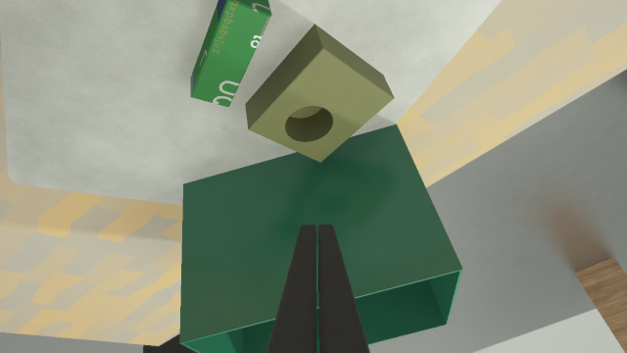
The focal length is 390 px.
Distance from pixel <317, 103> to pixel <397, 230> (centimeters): 9
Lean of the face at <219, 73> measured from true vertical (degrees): 90
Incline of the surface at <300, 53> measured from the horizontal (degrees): 90
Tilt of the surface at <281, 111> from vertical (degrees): 90
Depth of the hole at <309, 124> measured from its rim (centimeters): 2
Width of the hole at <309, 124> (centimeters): 3
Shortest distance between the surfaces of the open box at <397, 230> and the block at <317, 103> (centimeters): 1
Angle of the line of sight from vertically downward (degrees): 52
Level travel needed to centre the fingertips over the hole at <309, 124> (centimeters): 5
